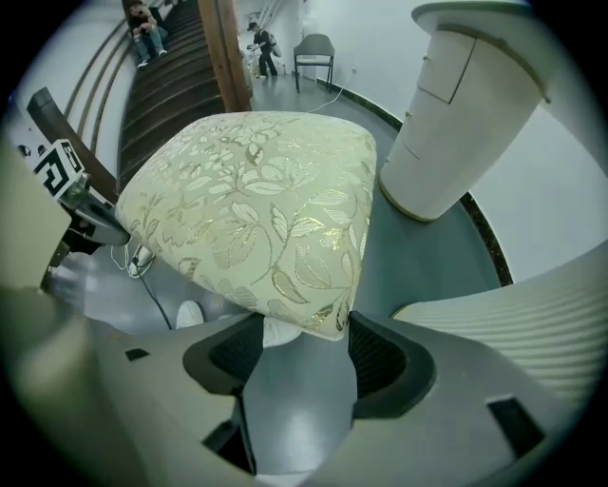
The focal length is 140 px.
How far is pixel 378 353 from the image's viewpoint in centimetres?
5.4

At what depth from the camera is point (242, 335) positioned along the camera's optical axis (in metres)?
0.066

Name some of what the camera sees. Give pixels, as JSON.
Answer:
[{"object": "dressing table", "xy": [456, 125]}]

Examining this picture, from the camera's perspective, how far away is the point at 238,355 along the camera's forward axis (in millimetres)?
62

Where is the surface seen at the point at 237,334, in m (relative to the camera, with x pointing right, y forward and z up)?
(-0.034, 0.062, -0.046)

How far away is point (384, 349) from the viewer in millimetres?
51

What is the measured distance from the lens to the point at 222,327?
0.061 m

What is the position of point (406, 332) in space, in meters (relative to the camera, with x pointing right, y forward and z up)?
(0.046, 0.051, -0.041)

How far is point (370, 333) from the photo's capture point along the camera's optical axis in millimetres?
63

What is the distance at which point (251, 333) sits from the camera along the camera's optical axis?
0.074 metres

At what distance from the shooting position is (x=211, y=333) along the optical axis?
0.053 m
